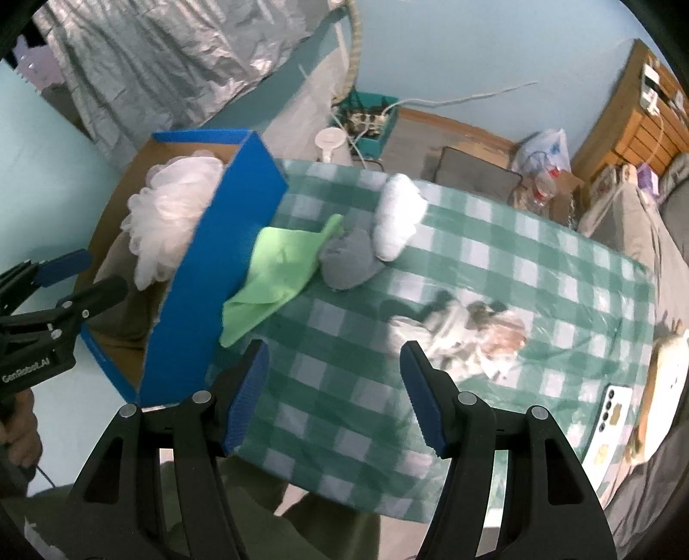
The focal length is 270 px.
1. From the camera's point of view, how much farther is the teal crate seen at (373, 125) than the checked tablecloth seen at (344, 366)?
822 millimetres
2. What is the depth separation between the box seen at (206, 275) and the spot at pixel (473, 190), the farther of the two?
505 millimetres
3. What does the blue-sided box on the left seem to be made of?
It seems to be made of cardboard.
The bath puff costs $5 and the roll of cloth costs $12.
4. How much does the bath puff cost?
The bath puff costs $5.
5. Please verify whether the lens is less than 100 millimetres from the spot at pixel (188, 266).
no
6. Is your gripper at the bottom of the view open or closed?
It is open, with its two jaws spread wide apart.
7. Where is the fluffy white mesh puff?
In the blue box
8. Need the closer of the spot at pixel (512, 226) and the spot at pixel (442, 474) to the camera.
the spot at pixel (442, 474)
